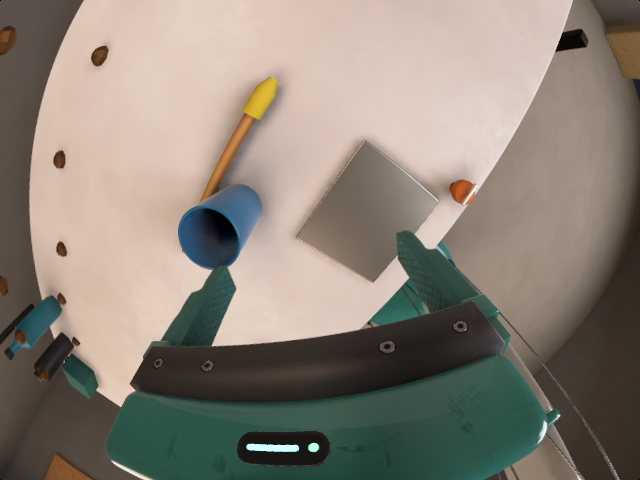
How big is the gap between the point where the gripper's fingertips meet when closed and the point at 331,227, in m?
0.173

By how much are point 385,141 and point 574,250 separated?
93.61 inches

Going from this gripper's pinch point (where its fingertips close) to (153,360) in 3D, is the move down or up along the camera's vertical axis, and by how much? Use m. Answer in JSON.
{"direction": "down", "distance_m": 0.026}

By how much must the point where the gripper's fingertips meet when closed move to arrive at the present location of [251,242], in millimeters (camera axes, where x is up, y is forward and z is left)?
(11, 184, 93)

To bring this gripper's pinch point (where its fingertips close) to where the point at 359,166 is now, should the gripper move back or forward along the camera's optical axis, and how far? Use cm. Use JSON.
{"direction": "forward", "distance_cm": 13.7}

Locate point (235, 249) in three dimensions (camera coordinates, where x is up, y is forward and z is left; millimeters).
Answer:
(-11, 258, 95)

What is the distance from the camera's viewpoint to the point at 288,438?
0.117 ft

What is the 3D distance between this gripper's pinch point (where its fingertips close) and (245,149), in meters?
0.206

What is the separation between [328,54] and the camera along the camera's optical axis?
23.6 centimetres

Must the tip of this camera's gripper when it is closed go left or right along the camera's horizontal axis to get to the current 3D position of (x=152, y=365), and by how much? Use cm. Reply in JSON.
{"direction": "left", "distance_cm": 5.0}

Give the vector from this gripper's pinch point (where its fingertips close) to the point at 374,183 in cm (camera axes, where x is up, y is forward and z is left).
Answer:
(8.7, 14.6, -7.5)

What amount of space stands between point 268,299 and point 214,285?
0.849ft

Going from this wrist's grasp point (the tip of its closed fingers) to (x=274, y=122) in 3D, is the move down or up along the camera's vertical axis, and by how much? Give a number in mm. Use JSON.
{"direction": "up", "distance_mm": 161}

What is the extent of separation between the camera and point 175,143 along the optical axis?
273mm

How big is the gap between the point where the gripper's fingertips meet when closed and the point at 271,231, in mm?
190

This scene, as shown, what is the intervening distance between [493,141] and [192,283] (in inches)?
21.08

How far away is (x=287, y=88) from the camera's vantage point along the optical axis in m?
0.253

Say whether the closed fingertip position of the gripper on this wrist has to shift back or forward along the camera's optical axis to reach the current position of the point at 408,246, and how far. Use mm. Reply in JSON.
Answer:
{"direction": "back", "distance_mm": 27}

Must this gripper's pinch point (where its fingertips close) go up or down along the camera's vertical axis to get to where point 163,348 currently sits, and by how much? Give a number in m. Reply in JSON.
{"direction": "down", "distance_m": 0.023}

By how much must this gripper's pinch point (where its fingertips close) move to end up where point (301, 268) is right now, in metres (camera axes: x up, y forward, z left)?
(-0.028, 0.202, 0.022)
